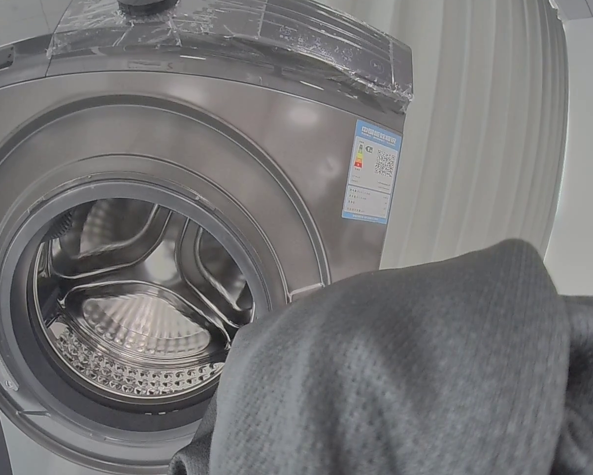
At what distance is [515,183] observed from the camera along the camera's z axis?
112.7 cm

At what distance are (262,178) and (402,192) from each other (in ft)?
2.416

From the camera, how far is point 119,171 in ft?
0.698

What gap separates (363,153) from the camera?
0.278 metres

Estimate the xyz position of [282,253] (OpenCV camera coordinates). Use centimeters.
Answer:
(-1.5, 1.7, 27.7)

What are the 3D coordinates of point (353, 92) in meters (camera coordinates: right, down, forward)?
(0.056, -0.157, 0.258)

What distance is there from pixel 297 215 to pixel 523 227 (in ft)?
5.707

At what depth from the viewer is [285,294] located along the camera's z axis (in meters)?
0.288

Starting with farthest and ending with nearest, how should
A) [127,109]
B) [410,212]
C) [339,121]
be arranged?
[410,212]
[339,121]
[127,109]

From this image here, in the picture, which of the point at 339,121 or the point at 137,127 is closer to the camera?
the point at 137,127

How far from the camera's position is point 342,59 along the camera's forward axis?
242mm

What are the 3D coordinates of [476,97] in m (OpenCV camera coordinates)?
(0.726, -0.640, 0.889)

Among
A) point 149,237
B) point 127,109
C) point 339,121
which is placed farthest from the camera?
point 149,237

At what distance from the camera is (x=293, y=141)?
252 millimetres

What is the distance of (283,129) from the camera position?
0.808 feet

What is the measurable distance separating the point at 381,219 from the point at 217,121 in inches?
8.12

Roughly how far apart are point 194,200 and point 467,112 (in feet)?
3.701

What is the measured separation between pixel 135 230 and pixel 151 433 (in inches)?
14.46

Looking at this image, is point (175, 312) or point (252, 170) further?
point (175, 312)

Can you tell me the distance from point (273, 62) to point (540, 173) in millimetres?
1926

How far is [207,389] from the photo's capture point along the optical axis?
33.1cm

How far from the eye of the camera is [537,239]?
140.3 cm
